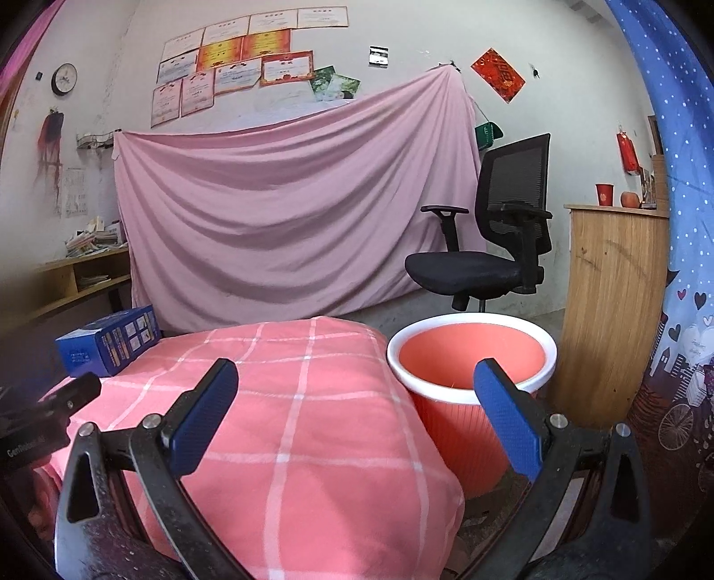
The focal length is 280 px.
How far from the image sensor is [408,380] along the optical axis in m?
0.326

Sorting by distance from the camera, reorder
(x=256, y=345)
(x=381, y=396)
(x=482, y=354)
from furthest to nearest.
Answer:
(x=482, y=354), (x=256, y=345), (x=381, y=396)

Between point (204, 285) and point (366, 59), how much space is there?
1.411 m

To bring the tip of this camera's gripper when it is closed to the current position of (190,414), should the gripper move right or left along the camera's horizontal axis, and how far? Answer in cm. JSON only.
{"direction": "left", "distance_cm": 5.1}

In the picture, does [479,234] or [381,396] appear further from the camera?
[479,234]

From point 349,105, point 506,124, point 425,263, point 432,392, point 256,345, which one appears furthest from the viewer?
point 506,124

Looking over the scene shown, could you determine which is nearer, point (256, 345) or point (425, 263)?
point (256, 345)

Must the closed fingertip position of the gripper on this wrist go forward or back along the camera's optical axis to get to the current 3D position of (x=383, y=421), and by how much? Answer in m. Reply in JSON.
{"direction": "forward", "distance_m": 0.096}

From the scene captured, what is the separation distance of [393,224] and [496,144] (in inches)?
28.91

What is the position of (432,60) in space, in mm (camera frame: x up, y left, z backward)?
(1251, -448, -1092)

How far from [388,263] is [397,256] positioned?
51mm

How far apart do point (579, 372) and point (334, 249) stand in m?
1.101

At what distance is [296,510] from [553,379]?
3.296ft

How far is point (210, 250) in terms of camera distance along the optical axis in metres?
1.123

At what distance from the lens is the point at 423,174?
1.171 m

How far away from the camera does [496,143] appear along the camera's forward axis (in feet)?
3.775

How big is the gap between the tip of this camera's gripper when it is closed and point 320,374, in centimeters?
20.3

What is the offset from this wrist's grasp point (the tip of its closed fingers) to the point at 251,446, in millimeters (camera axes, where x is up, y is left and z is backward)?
(-94, 82, -53)

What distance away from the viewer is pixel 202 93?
3.324 ft

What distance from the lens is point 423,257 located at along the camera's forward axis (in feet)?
3.504

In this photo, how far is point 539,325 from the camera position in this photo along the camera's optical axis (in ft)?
4.454

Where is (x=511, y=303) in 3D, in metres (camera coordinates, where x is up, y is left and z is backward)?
(-0.110, -0.959, -1.442)

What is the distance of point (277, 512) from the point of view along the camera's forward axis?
0.119 m

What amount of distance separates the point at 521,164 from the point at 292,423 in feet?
3.645

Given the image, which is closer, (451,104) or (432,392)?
(432,392)

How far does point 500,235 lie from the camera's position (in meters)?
1.043

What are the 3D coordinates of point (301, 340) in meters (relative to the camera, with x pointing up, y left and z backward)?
(-0.093, 0.083, -0.447)
